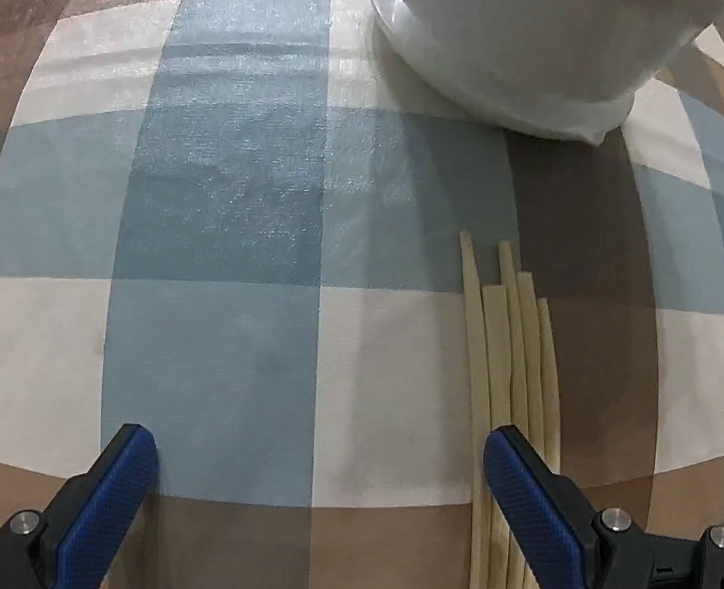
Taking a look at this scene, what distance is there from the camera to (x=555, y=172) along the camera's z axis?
0.471ft

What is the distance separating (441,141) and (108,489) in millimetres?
140

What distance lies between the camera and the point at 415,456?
116 mm

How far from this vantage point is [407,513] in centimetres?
11.3

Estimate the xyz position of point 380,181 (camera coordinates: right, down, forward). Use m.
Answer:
(0.006, -0.035, 0.132)

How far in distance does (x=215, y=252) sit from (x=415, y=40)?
0.311ft

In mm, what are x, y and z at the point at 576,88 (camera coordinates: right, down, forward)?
(68, -64, 111)

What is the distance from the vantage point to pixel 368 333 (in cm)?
12.2

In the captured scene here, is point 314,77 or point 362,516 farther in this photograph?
point 314,77

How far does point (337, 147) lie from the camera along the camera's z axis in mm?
132

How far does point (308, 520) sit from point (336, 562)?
0.016m

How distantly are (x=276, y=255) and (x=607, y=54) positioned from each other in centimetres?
11.4

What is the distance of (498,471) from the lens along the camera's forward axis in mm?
104

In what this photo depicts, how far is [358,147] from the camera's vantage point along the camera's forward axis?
0.438ft

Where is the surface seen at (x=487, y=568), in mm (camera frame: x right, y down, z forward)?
(42, 84, 111)

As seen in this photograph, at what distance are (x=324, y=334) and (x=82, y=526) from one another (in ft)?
0.262

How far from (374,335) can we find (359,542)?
2.37 inches

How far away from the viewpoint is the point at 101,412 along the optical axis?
106 millimetres

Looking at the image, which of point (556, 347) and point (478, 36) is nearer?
point (478, 36)

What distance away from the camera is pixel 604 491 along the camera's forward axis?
4.82 inches

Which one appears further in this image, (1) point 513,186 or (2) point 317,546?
(1) point 513,186
